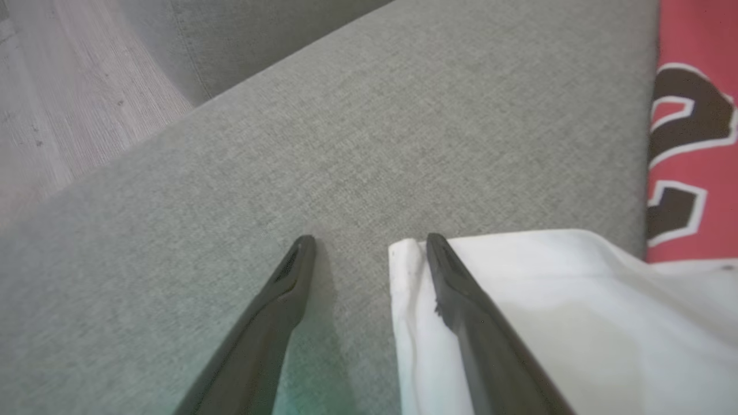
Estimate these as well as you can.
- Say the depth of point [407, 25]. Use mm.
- Approximately 131 millimeters.
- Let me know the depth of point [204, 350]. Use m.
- Looks like 0.092 meters.
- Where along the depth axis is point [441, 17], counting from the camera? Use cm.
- Close to 13.3 centimeters.
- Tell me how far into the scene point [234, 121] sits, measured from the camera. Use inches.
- 4.7 inches, roughly.
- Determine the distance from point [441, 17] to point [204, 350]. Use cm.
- Roughly 17.2 centimeters in a straight line.
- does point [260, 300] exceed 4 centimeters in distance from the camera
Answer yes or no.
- yes
